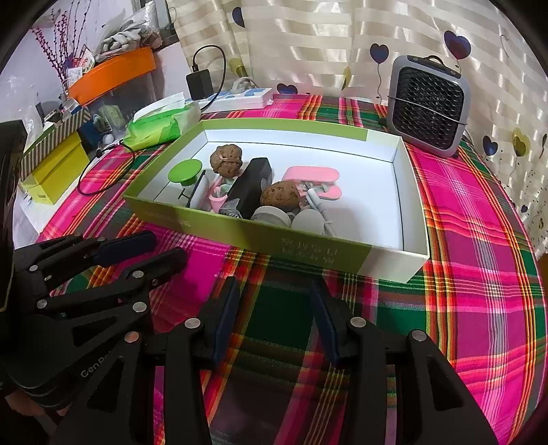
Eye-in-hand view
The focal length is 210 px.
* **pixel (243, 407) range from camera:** 8 cm.
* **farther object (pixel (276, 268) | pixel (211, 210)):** Pixel (211, 210).
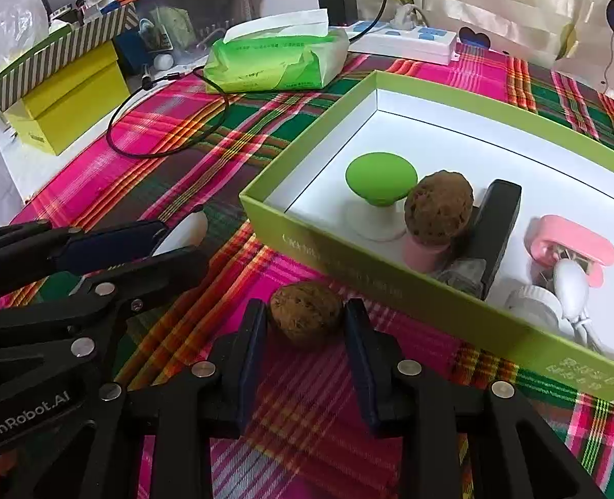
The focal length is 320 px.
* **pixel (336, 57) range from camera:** 25 cm.
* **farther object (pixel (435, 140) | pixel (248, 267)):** Pixel (435, 140).
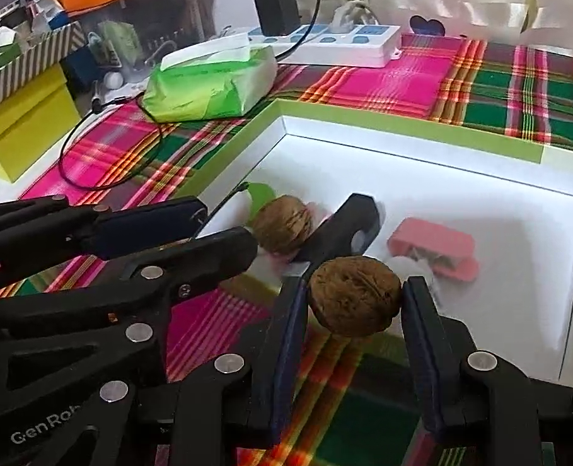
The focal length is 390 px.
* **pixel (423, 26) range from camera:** 42 cm.
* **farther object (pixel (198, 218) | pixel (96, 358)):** Pixel (198, 218).
